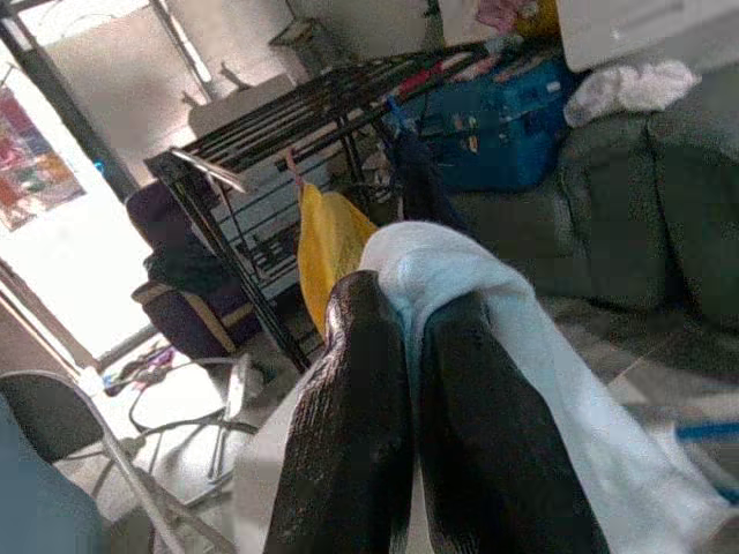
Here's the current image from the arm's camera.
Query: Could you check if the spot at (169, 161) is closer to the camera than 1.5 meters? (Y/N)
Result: Y
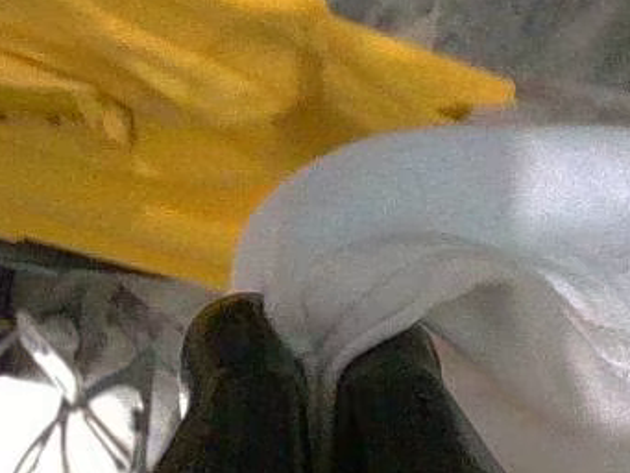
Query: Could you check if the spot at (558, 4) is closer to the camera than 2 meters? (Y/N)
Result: Y
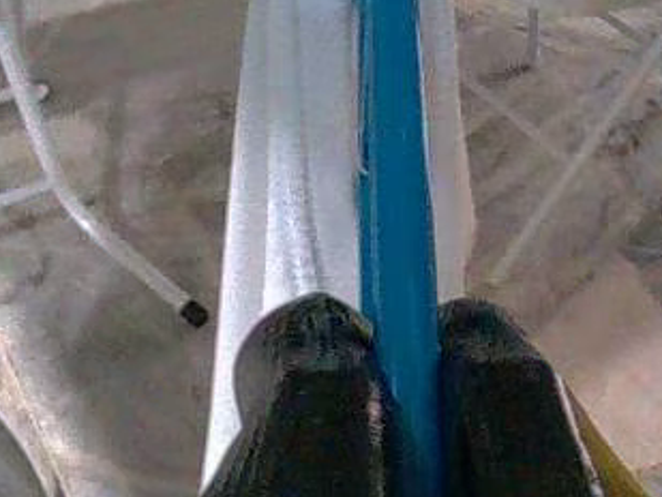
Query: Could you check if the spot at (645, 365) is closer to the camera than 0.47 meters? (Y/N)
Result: N
